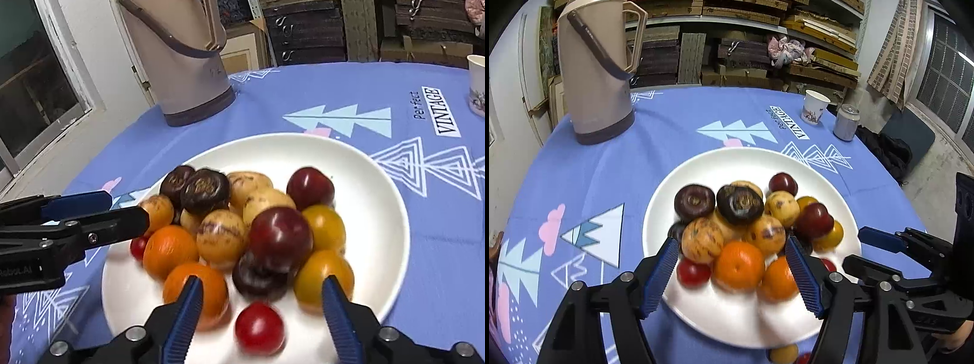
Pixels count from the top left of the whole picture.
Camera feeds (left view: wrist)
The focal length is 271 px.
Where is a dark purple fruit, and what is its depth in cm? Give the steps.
Position in the image: (204, 191)
Edge pixels: (198, 216), (214, 170)
Apparent size = sqrt((214 - 198)**2 + (216 - 170)**2) = 49 px
True size ~ 3.9 cm
Distance = focal length * true size / apparent size = 271 * 3.9 / 49 = 21.6 cm
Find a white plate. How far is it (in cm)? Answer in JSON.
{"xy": [371, 198], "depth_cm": 21.2}
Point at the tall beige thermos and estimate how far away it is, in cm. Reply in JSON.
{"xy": [177, 35], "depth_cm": 37.7}
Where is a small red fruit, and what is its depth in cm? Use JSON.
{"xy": [259, 328], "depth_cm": 14.7}
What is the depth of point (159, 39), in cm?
37.5
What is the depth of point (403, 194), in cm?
23.2
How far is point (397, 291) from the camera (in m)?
0.14
